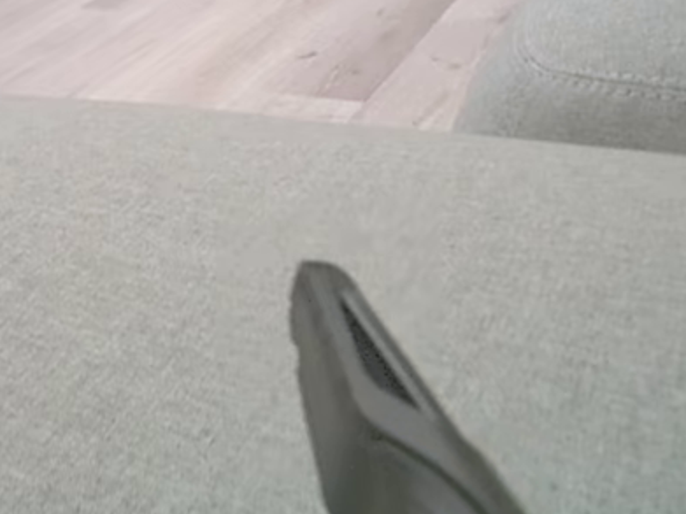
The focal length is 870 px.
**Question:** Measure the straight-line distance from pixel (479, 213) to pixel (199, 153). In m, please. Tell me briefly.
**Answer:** I'd say 0.107 meters.

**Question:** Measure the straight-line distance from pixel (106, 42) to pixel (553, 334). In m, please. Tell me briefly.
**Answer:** I'd say 1.419 meters.

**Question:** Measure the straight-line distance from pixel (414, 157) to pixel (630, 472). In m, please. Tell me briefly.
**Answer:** I'd say 0.153 meters.

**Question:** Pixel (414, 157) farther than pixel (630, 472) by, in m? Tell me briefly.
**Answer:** The gap is 0.130 meters.

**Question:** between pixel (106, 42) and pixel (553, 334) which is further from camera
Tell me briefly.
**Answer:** It would be pixel (106, 42).

